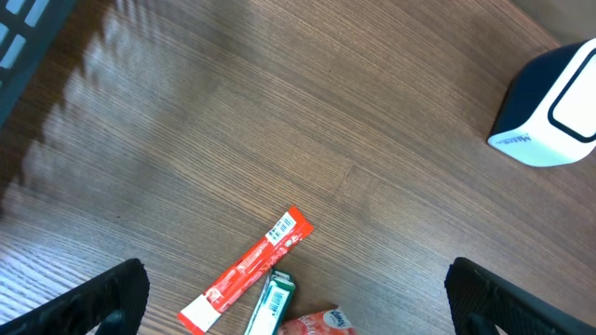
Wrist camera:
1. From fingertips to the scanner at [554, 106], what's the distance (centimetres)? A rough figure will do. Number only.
35
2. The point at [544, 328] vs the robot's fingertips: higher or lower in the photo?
Lower
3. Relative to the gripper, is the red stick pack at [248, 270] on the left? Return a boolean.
True
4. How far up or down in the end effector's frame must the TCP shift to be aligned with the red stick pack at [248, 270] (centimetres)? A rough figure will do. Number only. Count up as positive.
-15
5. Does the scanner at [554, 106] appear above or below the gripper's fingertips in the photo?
Above
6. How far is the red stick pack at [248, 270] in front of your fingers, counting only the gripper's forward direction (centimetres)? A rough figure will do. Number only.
16
